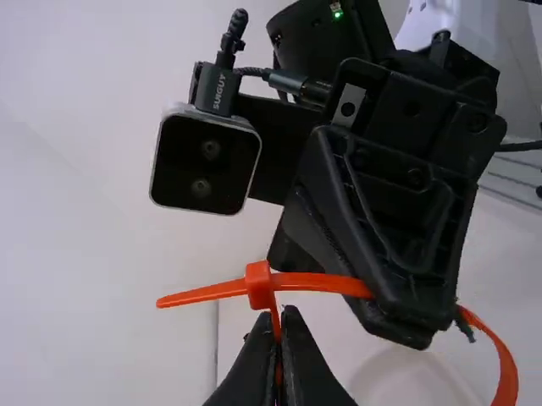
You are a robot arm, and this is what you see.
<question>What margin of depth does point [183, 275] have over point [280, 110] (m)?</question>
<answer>Point [183, 275] sits 0.779 metres further back.</answer>
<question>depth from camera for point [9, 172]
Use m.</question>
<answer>Roughly 0.642 metres from the viewpoint.</answer>
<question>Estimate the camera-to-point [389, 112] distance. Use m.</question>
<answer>0.135 metres.</answer>
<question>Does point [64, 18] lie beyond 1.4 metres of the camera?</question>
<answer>No</answer>
